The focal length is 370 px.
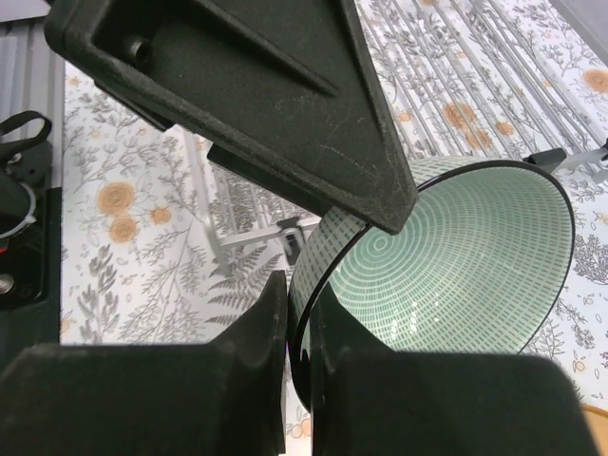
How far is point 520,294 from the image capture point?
15.6 centimetres

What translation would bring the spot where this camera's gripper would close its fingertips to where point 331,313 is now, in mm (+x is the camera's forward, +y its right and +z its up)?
(-51, 8, -2)

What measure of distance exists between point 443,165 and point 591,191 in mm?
399

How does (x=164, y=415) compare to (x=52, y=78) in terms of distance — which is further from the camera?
(x=52, y=78)

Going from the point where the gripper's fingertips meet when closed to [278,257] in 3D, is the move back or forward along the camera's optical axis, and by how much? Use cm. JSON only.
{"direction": "forward", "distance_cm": 21.7}

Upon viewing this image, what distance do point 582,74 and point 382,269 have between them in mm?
502

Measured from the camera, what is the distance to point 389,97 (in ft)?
1.502

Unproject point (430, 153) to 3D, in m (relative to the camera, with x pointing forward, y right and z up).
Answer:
(0.421, 0.143, 0.089)

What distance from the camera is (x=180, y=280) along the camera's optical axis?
1.164 ft

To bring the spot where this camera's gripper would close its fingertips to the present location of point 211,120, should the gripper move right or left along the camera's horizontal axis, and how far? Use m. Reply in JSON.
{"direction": "left", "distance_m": 0.019}

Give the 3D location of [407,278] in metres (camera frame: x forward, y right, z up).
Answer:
(0.171, 0.047, -0.021)

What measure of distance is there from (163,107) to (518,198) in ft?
0.408

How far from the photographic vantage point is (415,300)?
17.3 centimetres

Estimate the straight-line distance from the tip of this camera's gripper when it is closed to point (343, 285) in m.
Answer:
0.021

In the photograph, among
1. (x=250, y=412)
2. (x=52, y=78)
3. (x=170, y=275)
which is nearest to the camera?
(x=250, y=412)

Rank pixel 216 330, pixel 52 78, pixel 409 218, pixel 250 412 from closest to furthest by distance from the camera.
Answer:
pixel 250 412 → pixel 409 218 → pixel 216 330 → pixel 52 78

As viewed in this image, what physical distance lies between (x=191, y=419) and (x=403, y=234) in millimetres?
144

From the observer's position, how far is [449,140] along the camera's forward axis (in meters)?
0.430

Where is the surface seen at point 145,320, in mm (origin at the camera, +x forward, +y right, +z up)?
(339, -145, -81)

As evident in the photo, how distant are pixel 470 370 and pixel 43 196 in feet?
1.517

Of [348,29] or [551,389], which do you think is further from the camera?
[348,29]

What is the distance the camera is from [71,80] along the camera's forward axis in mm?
467

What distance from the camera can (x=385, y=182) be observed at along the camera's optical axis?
0.298 feet

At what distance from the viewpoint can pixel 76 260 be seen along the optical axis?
0.363m

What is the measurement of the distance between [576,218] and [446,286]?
0.312m

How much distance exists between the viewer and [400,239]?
16.5 centimetres

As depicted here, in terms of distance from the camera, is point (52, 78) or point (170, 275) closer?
point (170, 275)
